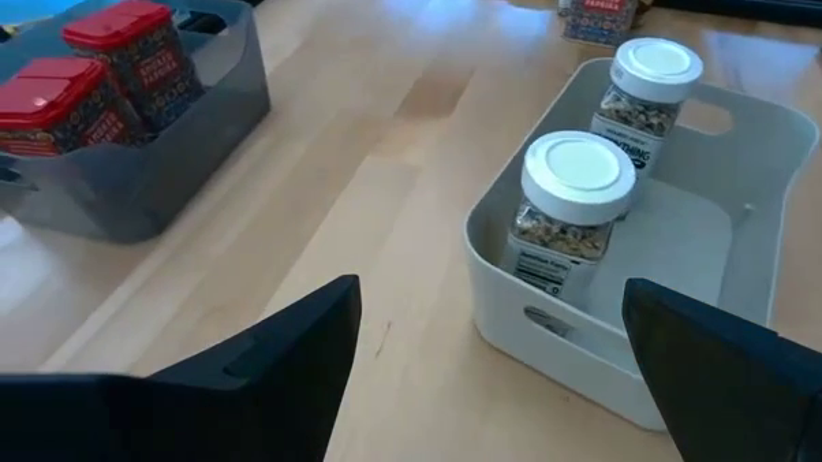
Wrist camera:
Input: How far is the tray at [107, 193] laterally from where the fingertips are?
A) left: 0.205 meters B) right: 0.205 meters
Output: A
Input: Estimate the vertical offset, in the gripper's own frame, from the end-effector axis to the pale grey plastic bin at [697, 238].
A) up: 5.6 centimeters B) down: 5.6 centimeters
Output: B
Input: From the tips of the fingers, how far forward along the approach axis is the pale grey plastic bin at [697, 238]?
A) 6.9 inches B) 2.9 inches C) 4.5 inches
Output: A
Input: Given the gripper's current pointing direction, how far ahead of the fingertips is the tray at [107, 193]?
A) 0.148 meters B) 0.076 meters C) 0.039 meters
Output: A
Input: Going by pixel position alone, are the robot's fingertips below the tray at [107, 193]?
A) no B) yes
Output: B
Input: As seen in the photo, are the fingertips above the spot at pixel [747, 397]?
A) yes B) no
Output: A
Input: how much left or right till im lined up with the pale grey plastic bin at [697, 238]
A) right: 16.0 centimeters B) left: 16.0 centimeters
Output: A
